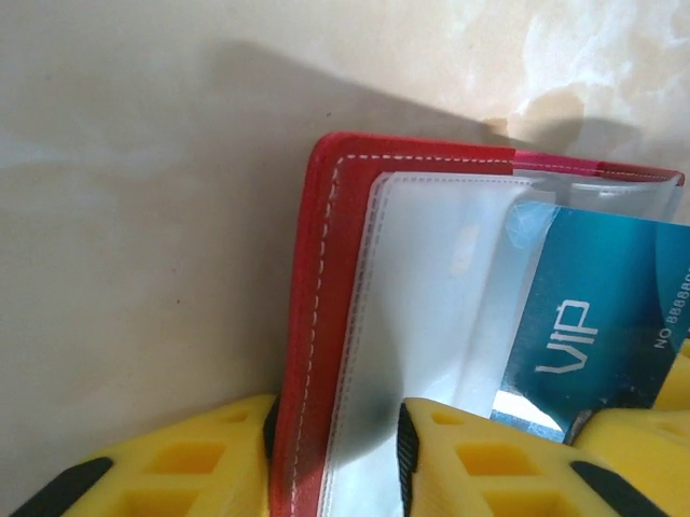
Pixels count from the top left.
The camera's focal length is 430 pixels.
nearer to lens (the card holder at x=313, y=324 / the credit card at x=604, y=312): card holder
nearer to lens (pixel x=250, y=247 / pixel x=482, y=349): pixel x=250, y=247
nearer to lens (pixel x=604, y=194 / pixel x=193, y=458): pixel x=193, y=458
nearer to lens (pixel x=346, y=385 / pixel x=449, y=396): pixel x=346, y=385
